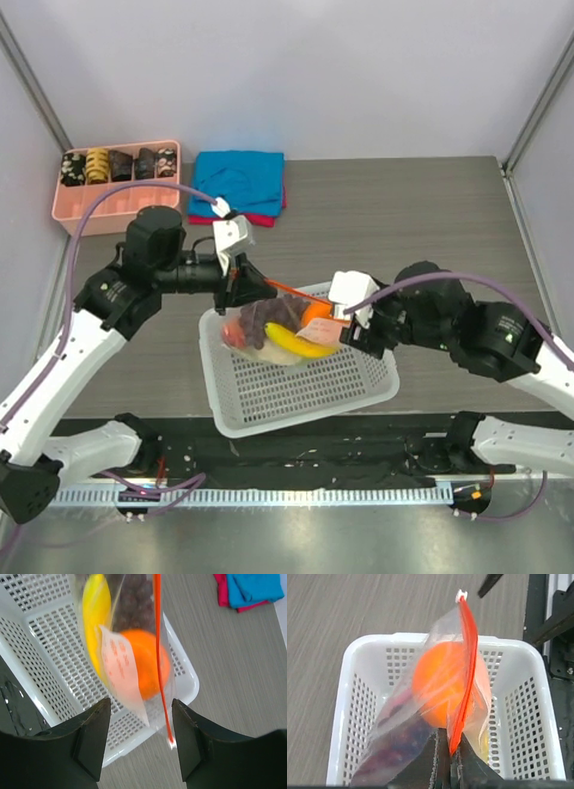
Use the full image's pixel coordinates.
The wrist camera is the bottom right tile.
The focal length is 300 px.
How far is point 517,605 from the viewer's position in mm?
588

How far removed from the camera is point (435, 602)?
57.7 centimetres

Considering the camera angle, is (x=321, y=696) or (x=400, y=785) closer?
(x=400, y=785)

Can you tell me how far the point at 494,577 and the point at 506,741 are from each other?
0.297 metres

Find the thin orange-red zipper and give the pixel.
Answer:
(469, 666)

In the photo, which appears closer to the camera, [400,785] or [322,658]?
[400,785]

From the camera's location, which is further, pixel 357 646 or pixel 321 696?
pixel 321 696

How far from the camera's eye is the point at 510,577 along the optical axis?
2.035 feet

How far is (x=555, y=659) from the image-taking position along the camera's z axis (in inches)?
20.39

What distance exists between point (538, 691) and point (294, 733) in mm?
351

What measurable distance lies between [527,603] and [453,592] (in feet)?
0.483

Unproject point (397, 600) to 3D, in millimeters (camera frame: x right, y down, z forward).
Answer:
(-60, -148, 574)

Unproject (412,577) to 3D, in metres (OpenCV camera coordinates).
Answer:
(-0.035, -0.200, 0.602)

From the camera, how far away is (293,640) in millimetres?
526

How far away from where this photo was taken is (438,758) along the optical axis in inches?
3.99

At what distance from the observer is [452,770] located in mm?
91

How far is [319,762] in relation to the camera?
1.429ft

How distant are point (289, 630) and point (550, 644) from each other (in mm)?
452
